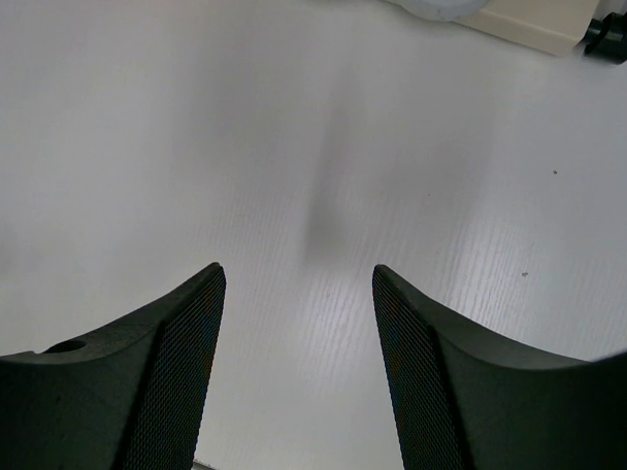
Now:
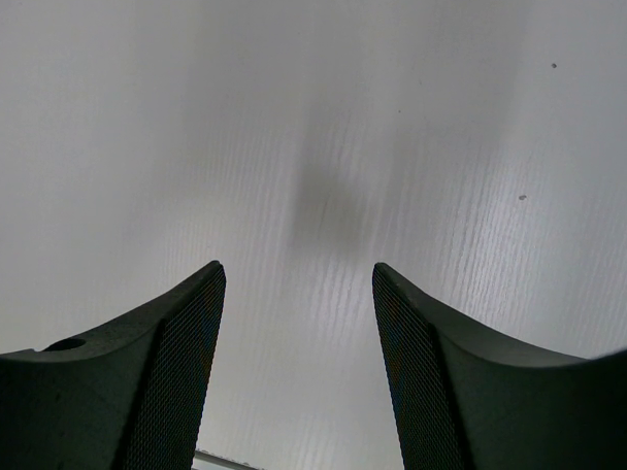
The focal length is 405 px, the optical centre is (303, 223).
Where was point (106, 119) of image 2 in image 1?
[178, 172]
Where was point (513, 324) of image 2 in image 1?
hidden
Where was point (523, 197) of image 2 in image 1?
[525, 274]
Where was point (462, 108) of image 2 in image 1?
[480, 198]
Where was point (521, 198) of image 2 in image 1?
[523, 275]
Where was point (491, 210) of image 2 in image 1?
[498, 282]
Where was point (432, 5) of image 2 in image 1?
[462, 114]
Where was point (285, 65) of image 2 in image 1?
[337, 147]
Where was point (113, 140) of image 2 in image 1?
[182, 191]
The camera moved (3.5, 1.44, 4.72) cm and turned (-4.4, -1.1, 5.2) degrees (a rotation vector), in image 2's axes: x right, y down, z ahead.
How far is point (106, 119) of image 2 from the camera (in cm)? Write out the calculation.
Same point in image 1: (178, 172)
Lens distortion: small
Without the rotation = (178, 172) rotated by (4.4, 1.1, -5.2) degrees = (180, 152)
Disparity in x = 180 − 106 = 74 px
Pixels from centre = 180 − 303 = -123 px
Depth = (focal length × move right − pixels from centre × move ahead) ÷ disparity = (405 × 3.5 − (-123) × 4.72) ÷ 74 = (1417.5 − (-580.56)) ÷ 74 = 1998.06 ÷ 74 = 27.0 cm
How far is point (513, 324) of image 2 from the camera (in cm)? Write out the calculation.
Same point in image 1: hidden, so can't triangulate
Depth ≈ 23.6 cm
